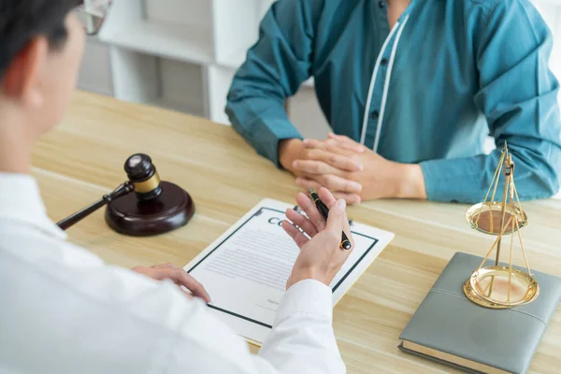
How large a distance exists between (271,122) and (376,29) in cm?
36

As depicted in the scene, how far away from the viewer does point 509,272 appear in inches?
47.6

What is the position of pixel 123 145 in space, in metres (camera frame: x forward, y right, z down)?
(1.78, -0.39, -0.10)

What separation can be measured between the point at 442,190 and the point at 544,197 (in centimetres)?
23

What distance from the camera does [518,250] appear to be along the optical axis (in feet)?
4.42

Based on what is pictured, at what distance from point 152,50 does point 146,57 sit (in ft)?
1.46

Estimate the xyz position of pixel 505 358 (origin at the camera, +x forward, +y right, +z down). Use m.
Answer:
(1.05, 0.33, 0.25)

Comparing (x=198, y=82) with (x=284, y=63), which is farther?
(x=198, y=82)

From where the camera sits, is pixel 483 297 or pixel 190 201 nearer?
pixel 483 297

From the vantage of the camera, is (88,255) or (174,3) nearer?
(88,255)

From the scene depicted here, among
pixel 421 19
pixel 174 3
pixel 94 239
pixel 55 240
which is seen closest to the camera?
pixel 55 240

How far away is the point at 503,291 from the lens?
118 centimetres

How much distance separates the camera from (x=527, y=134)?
61.7 inches

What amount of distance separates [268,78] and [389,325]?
95 centimetres

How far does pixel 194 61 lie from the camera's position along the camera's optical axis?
3.21 metres

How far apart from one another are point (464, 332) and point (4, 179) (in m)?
0.72

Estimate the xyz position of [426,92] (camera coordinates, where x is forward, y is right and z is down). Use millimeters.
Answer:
(1792, 368, -239)

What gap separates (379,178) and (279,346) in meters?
0.64

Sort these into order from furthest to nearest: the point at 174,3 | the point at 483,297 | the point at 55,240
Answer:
the point at 174,3, the point at 483,297, the point at 55,240

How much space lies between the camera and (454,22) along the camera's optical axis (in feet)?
5.55

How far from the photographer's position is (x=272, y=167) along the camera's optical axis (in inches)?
66.5

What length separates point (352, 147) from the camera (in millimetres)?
1615

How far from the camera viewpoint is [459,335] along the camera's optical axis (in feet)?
3.58
